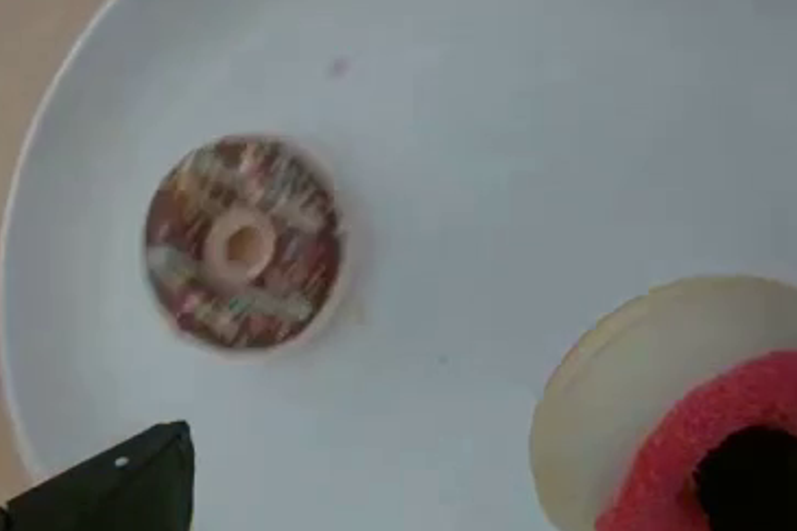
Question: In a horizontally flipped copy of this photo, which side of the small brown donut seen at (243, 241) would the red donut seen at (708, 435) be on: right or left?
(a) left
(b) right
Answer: (a)

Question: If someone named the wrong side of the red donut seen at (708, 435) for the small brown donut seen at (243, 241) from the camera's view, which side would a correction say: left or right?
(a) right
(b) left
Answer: (b)

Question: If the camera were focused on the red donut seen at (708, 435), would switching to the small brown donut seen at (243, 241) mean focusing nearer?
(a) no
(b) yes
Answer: (a)

